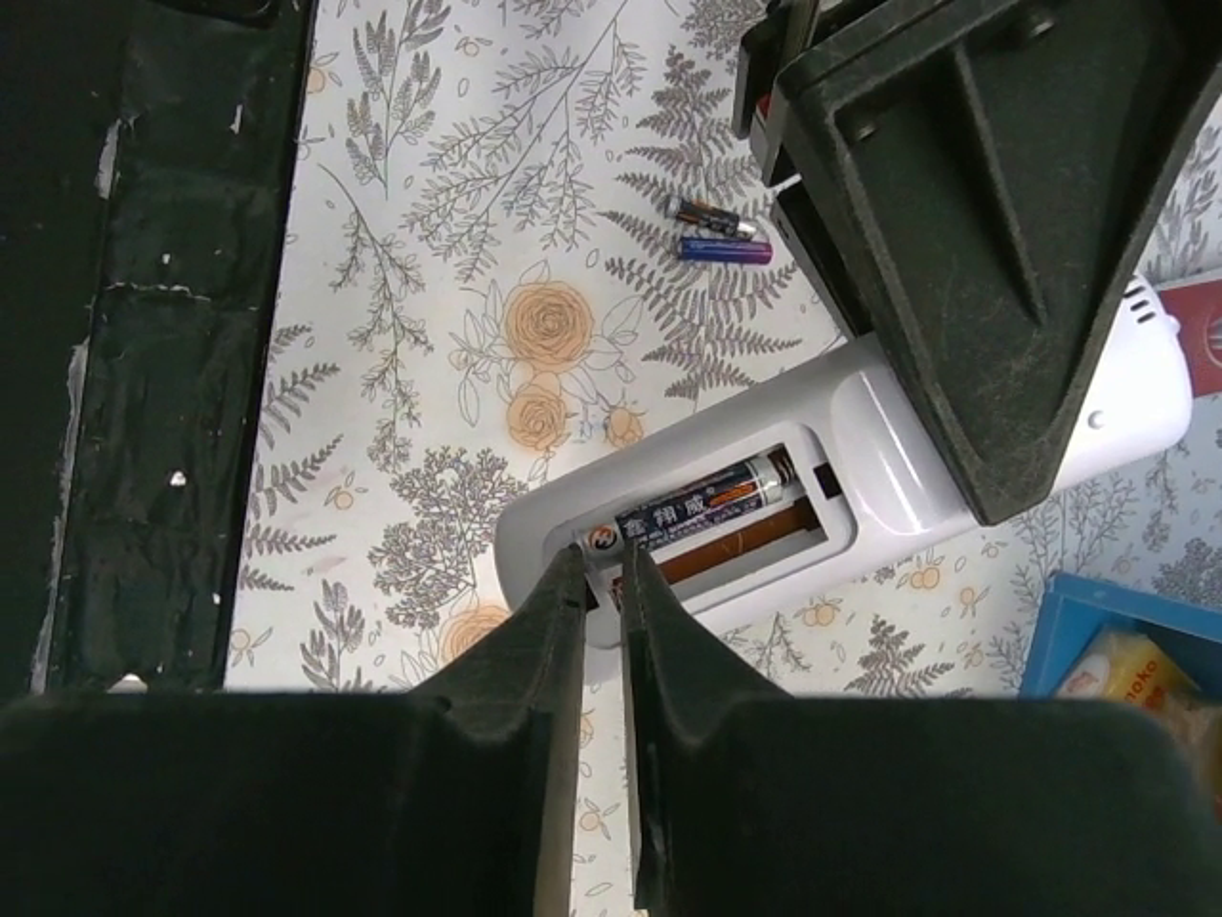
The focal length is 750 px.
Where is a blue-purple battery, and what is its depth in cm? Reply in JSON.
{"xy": [694, 249], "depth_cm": 33.5}
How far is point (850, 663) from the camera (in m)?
0.373
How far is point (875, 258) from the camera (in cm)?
12.0
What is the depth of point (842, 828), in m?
0.032
